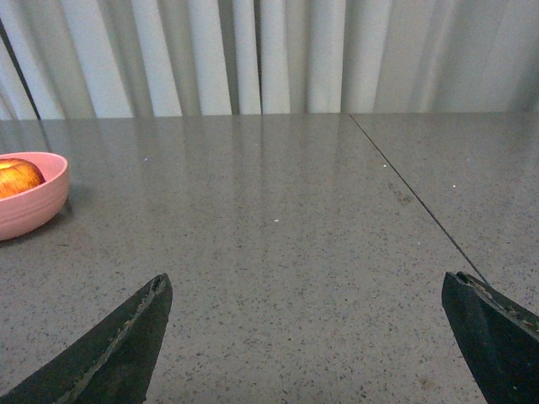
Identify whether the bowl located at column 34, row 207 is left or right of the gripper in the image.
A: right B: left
B

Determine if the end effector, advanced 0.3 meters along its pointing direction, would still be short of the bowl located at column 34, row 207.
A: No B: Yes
A

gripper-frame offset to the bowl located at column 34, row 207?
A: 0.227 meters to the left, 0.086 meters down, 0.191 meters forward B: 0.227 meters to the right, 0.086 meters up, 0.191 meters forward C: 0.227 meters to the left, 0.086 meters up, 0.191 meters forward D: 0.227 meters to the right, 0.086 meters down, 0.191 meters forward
A

